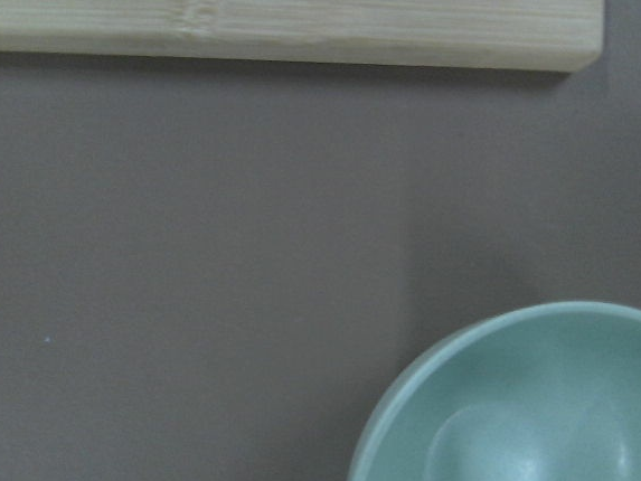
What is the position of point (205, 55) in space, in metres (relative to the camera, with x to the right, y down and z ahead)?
(-0.041, -0.067, 0.188)

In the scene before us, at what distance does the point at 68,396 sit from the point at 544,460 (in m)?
0.177

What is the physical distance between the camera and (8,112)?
0.189 meters

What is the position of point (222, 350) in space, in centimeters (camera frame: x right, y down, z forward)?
(-3.7, 4.1, 19.2)

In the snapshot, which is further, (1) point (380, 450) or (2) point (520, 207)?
(2) point (520, 207)

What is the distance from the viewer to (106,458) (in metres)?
0.188

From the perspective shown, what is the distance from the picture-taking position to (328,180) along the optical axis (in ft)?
0.646

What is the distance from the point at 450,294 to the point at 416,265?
17 mm

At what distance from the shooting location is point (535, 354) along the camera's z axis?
7.24 inches

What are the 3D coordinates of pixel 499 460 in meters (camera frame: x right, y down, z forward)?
(0.067, 0.082, 0.193)

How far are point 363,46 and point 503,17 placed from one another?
5.2 cm

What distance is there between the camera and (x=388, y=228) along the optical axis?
198 millimetres

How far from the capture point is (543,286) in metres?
0.202

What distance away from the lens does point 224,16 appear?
0.180 metres

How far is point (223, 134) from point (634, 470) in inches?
7.54

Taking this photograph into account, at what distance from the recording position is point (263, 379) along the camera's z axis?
0.634 ft

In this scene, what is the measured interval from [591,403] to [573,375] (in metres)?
0.013

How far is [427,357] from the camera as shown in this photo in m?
0.182

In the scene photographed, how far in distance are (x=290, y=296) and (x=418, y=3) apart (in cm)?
11.5
